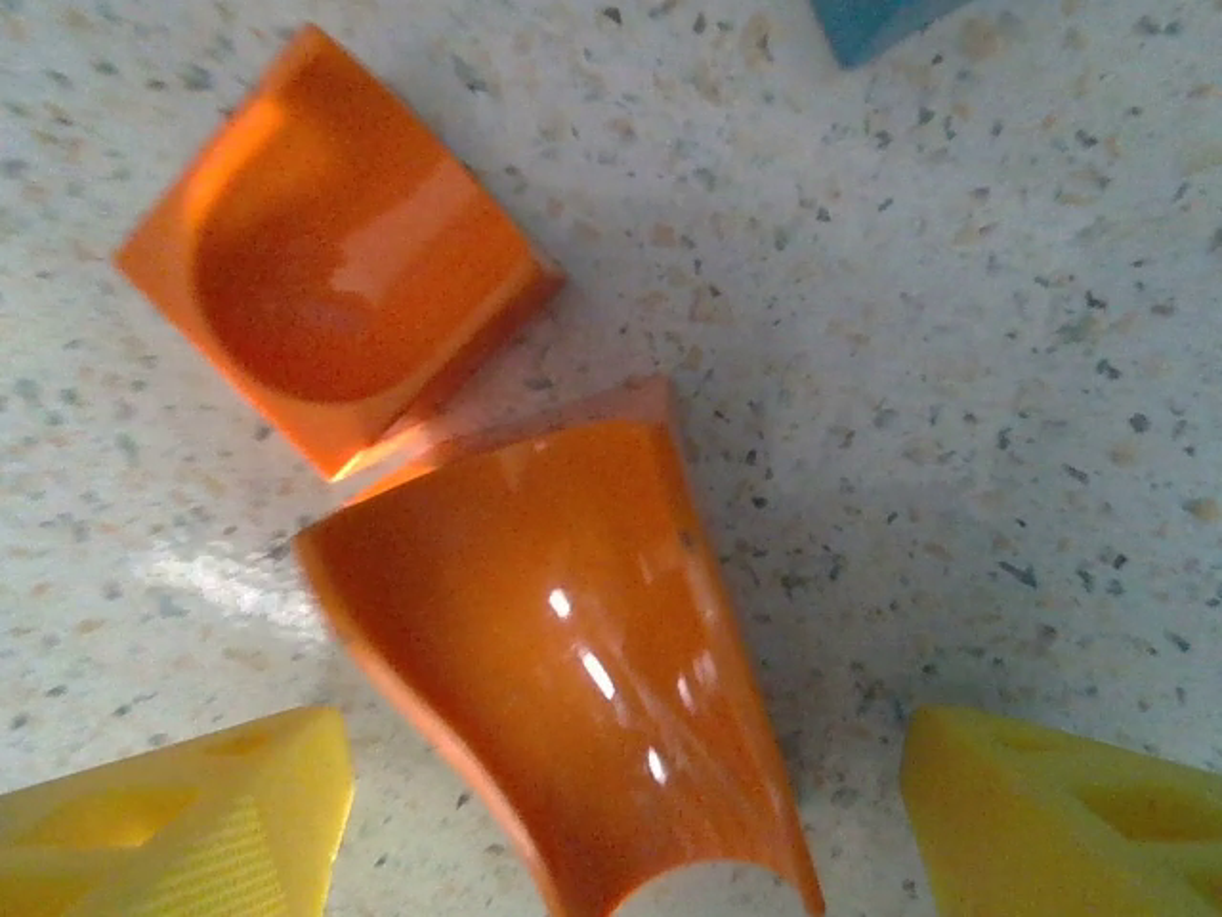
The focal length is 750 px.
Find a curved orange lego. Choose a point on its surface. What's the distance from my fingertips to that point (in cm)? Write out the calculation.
Where the fingertips would meet: pixel (624, 743), depth ~ 9.3 cm
Curved orange lego: pixel (333, 258), depth ~ 7.8 cm
Forward = object depth - fingertip depth = 7.8 - 9.3 = -1.5 cm
Right of the fingertips ~ -3.1 cm
Down from the fingertips ~ -5.6 cm
Distance = sqrt(forward**2 + right**2 + down**2) = sqrt((-1.5)**2 + (-3.1)**2 + (-5.6)**2) = 6.6 cm
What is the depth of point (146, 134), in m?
0.09
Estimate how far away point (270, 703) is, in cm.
10.5
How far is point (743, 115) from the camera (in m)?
0.09
